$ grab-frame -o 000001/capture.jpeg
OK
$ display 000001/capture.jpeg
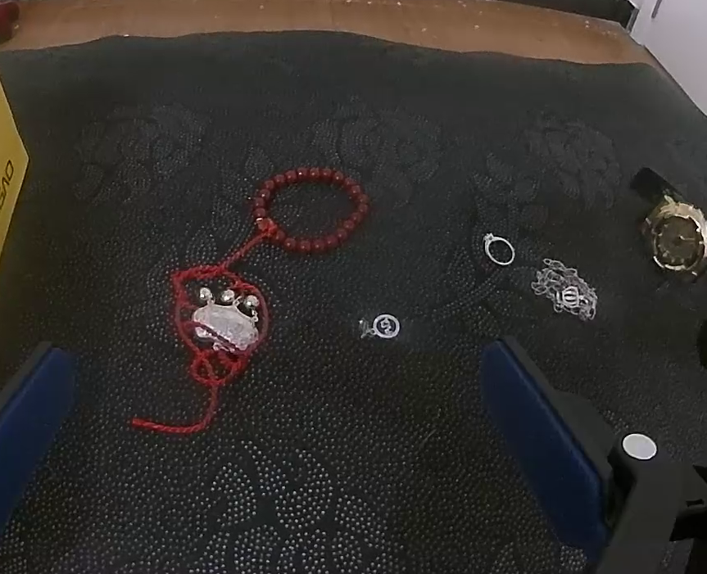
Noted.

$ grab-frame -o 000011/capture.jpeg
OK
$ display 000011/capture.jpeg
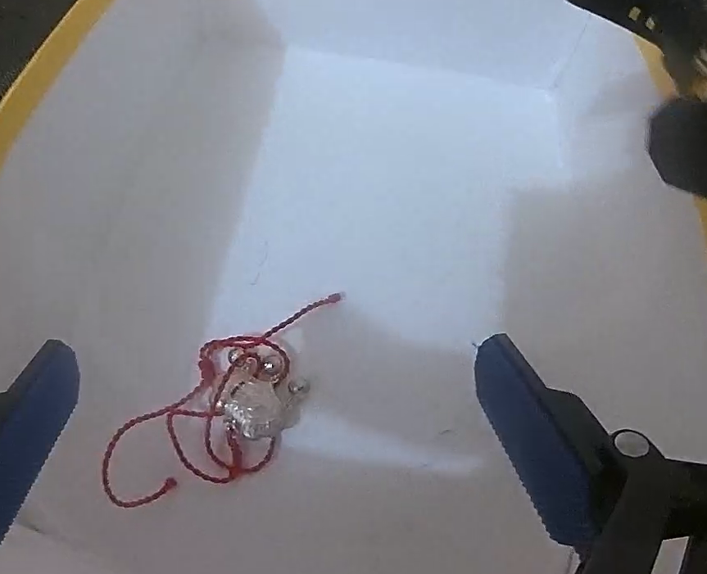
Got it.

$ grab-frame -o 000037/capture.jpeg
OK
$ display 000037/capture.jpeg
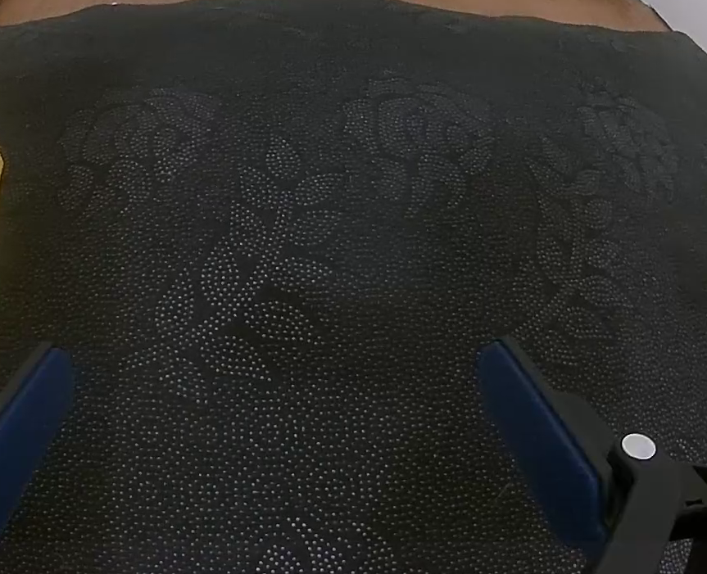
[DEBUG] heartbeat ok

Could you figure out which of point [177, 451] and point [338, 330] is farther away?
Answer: point [338, 330]
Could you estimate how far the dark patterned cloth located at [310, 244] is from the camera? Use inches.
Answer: 9
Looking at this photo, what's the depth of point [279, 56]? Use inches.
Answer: 11
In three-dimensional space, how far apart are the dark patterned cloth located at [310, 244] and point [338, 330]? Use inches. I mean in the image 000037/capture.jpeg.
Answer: 2
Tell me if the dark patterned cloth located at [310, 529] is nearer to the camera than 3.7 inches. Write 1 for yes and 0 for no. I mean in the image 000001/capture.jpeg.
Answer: 0
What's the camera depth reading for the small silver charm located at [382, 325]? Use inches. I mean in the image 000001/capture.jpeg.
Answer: 10
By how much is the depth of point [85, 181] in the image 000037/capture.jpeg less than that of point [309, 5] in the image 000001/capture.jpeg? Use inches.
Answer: 42
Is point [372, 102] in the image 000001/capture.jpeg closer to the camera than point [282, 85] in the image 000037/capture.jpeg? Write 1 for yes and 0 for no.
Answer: 0
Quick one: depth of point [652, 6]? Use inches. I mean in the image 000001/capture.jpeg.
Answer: 55
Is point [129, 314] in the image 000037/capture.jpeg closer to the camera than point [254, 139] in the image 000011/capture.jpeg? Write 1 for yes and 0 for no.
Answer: 1
